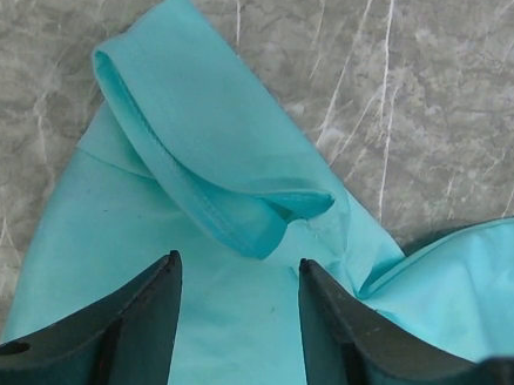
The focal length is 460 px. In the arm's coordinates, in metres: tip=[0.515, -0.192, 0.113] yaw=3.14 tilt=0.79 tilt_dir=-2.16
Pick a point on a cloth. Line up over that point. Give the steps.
Cloth: pixel (190, 163)
Going straight down, the gripper lands at: (155, 208)
Gap right in the image ≈ 0.014 m
Gap up in the image ≈ 0.023 m
Image right, in the arm's axes = (cos(yaw), sin(yaw)) = (cos(3.14), sin(3.14)) = (-1.000, 0.002)
Image up, in the arm's axes = (-sin(yaw), cos(yaw)) = (-0.002, -1.000)
Move = gap right × image right + gap up × image up = 0.014 × (-1.000, 0.002) + 0.023 × (-0.002, -1.000) = (-0.014, -0.023) m
Goal = tip + move = (0.515, -0.192) + (-0.014, -0.023) = (0.501, -0.215) m
Length of the move = √((-0.014)² + (-0.023)²) = 0.027 m
Lined up before the move (within 0.02 m)? 0.027 ≥ 0.02, so no
